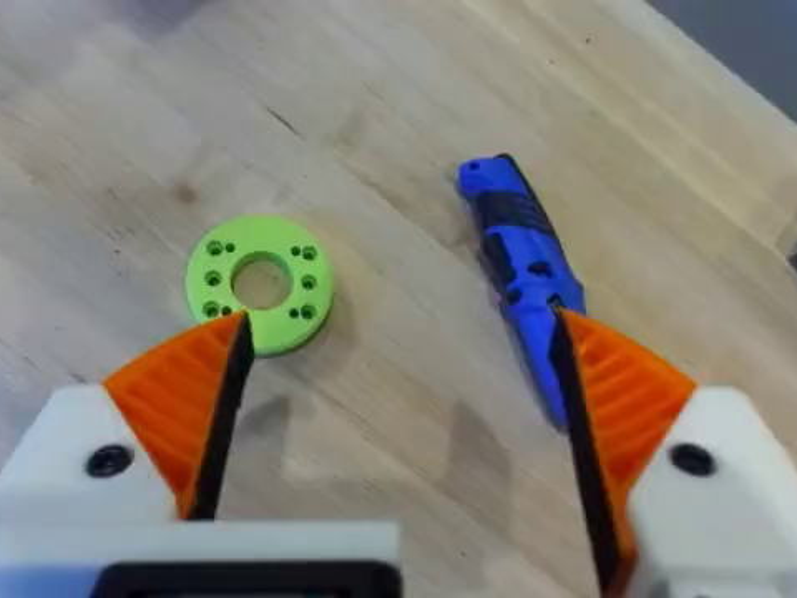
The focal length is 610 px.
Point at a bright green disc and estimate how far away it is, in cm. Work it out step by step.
Position in the image: (263, 284)
Edges: (198, 244), (326, 317)
Span in the image = sqrt((326 - 198)^2 + (317 - 244)^2) = 147 px
Physical span ≈ 9.1 cm
Depth = focal length * physical span / span in the image = 610 * 9.1 / 147 = 37.8 cm
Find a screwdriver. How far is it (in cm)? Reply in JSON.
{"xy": [522, 264], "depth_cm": 40.6}
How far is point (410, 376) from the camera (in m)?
0.405
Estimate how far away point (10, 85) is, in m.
0.389
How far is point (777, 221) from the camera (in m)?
0.518
